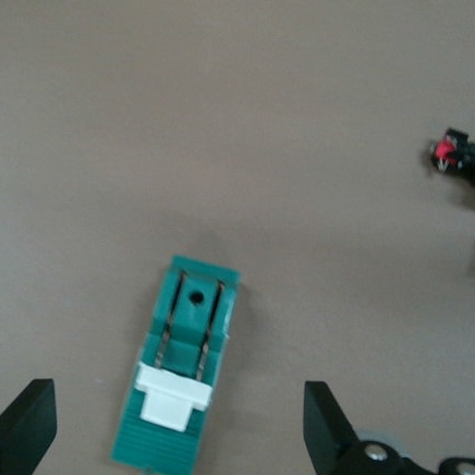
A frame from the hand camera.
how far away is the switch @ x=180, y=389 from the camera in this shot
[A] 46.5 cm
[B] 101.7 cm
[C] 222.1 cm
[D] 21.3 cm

D

